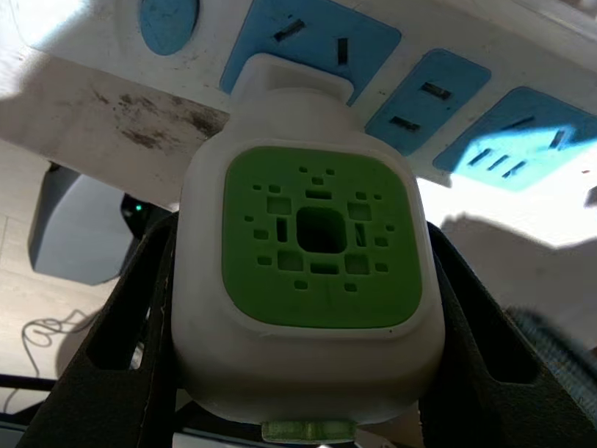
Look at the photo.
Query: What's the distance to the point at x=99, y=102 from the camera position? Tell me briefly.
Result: Looks like 165 millimeters.
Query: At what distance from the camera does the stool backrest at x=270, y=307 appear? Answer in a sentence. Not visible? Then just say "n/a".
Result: n/a
